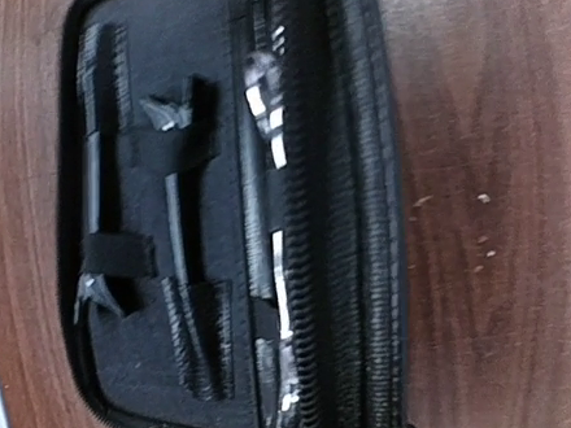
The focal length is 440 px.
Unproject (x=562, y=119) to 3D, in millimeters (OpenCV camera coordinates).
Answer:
(112, -38, 151)

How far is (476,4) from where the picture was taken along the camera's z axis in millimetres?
157

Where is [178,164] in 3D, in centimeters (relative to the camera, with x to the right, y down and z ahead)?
(-4.4, -2.1, 17.8)

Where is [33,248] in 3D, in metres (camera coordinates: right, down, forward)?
(-0.136, 0.019, 0.211)

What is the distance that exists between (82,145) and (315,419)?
6.65 inches

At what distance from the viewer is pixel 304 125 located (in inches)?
3.31

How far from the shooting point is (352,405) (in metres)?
0.085

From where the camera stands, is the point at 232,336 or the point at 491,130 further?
the point at 232,336

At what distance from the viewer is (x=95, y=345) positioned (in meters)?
0.201

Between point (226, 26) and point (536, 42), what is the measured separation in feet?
0.431

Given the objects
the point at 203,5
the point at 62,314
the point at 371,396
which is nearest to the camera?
the point at 371,396

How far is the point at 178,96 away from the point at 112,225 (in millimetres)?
65

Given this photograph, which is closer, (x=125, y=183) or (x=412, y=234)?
(x=412, y=234)

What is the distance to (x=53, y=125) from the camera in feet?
0.673

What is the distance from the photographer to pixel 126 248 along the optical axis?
18.7 centimetres

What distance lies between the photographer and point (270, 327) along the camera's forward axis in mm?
173

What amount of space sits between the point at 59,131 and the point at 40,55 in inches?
1.97

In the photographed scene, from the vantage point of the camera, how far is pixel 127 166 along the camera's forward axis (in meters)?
0.188

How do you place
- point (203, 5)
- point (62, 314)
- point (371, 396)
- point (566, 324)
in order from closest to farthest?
point (371, 396) → point (566, 324) → point (203, 5) → point (62, 314)

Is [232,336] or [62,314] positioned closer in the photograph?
[232,336]

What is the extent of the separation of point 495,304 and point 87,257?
0.177 metres

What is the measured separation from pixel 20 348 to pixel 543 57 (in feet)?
0.997

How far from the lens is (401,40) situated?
165mm
